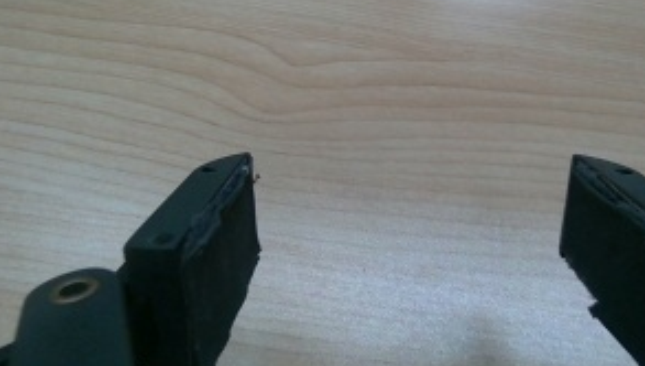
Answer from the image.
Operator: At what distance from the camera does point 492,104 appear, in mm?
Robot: 171 mm or so.
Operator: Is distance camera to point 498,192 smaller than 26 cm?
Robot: yes
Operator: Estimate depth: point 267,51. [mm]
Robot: Approximately 194 mm.
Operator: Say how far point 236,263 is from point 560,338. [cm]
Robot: Estimated: 9.4 cm.
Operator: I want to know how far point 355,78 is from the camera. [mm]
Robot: That's 183 mm.
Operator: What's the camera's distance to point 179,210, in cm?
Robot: Estimated at 7.8 cm.
